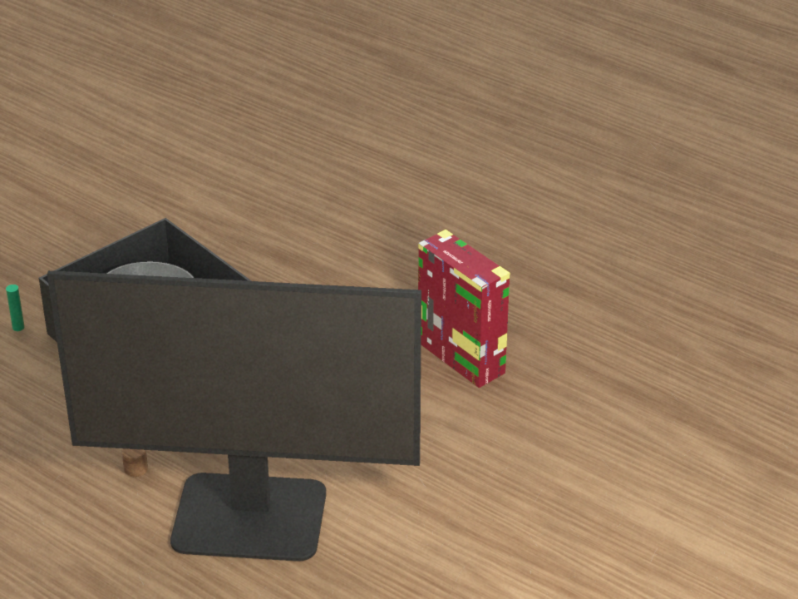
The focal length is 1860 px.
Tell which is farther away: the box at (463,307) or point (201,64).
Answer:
Point (201,64).
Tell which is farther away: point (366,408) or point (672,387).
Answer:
Point (672,387).
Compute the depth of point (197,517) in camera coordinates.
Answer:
Approx. 2.80 m.
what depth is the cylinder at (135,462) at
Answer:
Approx. 2.87 m.
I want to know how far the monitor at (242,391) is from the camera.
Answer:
Approx. 2.66 m.
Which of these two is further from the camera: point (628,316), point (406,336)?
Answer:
Point (628,316).
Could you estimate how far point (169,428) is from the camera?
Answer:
Approx. 2.71 m.
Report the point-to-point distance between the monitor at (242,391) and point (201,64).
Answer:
Approx. 1.38 m.
